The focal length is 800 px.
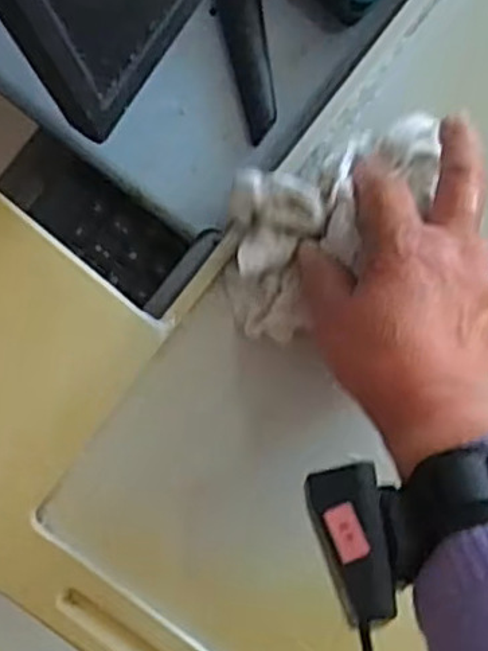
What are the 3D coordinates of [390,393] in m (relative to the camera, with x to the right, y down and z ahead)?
(0.065, 0.032, 0.367)

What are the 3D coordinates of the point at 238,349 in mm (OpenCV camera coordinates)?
(-4, 15, 467)

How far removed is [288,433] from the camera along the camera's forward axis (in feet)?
1.541

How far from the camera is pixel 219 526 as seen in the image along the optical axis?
18.15 inches

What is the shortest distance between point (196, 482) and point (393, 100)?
9.47 inches

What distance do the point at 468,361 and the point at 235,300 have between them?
14.2 cm

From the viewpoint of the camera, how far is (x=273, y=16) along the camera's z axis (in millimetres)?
516

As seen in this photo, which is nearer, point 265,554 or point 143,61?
point 143,61

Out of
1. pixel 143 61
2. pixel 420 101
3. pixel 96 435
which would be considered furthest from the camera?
pixel 420 101

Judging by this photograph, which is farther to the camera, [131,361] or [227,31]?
[227,31]

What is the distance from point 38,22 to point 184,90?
0.178 meters

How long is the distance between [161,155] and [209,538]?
0.752 ft

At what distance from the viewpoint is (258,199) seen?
443 mm

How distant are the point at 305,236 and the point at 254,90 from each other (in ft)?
0.366

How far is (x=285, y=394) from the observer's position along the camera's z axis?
0.469m

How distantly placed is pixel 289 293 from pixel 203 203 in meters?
0.094

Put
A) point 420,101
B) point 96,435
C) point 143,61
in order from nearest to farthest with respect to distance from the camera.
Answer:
point 143,61
point 96,435
point 420,101

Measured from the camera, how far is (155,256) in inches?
20.92

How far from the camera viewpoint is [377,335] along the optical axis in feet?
1.246

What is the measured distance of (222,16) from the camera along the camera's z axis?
513 millimetres

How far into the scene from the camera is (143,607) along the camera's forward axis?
1.458ft

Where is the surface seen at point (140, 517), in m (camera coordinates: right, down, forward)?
(-0.060, 0.111, 0.451)

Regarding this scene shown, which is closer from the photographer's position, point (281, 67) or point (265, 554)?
point (265, 554)
